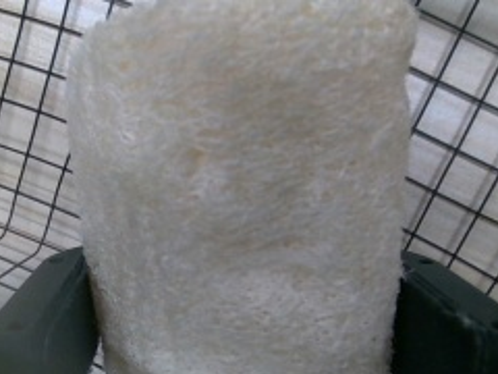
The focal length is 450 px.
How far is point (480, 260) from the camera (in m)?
0.127
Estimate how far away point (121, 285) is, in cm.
7.8
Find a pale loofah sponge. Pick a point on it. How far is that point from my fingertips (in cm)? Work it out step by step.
Where the fingertips would meet: pixel (230, 275), depth ≈ 11.2 cm
Pale loofah sponge: pixel (239, 109), depth ≈ 6.0 cm
Ahead = object depth - fingertip depth = 6.0 - 11.2 = -5.2 cm
Right of the fingertips ≈ -0.3 cm
Down from the fingertips ≈ -2.5 cm
Total distance = √(ahead² + right² + down²) = √((-5.2)² + (-0.3)² + (-2.5)²) = 5.8 cm
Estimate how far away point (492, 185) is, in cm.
12.1
